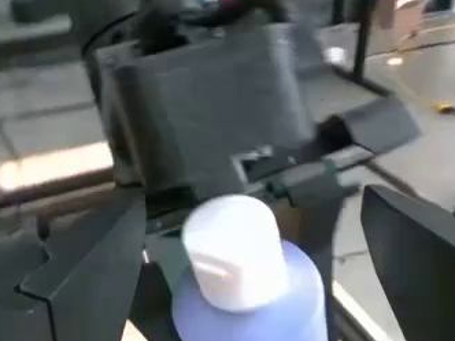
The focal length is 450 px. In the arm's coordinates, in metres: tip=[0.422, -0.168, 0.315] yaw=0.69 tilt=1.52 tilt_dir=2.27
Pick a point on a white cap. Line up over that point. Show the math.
White cap: pixel (228, 267)
Going straight down, the gripper lands at: (260, 328)
Error right in the image: about -0.009 m
Error up in the image: about 0.003 m
Image right, in the arm's axes = (cos(yaw), sin(yaw)) = (cos(0.69), sin(0.69)) = (0.771, 0.637)
Image up, in the arm's axes = (-sin(yaw), cos(yaw)) = (-0.637, 0.771)
Move = error right * image right + error up * image up = -0.009 * (0.771, 0.637) + 0.003 * (-0.637, 0.771) = (-0.009, -0.003) m
New position = tip + move = (0.422, -0.168) + (-0.009, -0.003) = (0.413, -0.171) m
Length of the move = sqrt((-0.009)^2 + (-0.003)^2) = 0.009 m
Already lined up (within 0.02 m)? 0.009 < 0.02, so yes
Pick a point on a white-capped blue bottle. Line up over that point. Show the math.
White-capped blue bottle: pixel (221, 319)
Going straight down, the gripper lands at: (260, 328)
Error right in the image: about -0.012 m
Error up in the image: about 0.005 m
Image right, in the arm's axes = (cos(yaw), sin(yaw)) = (cos(0.69), sin(0.69)) = (0.771, 0.637)
Image up, in the arm's axes = (-sin(yaw), cos(yaw)) = (-0.637, 0.771)
Move = error right * image right + error up * image up = -0.012 * (0.771, 0.637) + 0.005 * (-0.637, 0.771) = (-0.012, -0.004) m
New position = tip + move = (0.422, -0.168) + (-0.012, -0.004) = (0.410, -0.172) m
Length of the move = sqrt((-0.012)^2 + (-0.004)^2) = 0.013 m
Already lined up (within 0.02 m)? 0.013 < 0.02, so yes
